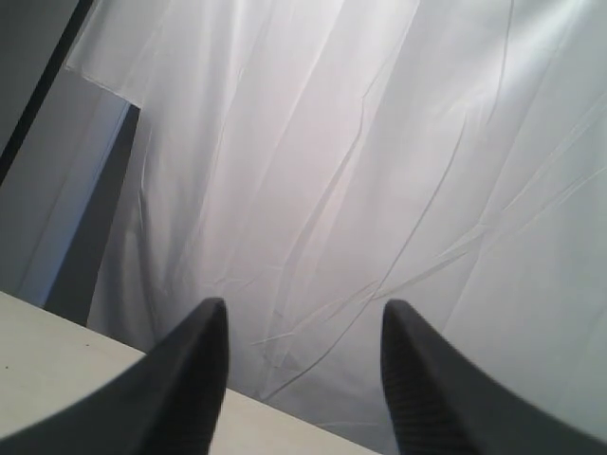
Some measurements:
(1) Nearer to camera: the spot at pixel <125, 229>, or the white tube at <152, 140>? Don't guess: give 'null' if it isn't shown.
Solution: null
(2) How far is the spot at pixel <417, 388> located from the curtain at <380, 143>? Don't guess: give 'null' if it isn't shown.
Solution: roughly 75.1 centimeters
